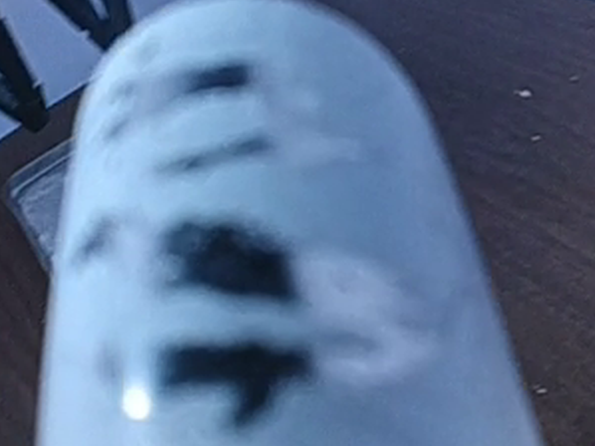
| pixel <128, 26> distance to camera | 320 mm |
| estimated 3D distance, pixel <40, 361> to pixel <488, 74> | 417 mm |
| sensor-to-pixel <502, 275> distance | 408 mm |
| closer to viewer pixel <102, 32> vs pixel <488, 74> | Pixel <102, 32> |
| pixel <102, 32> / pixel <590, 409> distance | 327 mm |
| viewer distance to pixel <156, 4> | 727 mm |
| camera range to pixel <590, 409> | 335 mm |
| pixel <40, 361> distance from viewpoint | 435 mm |
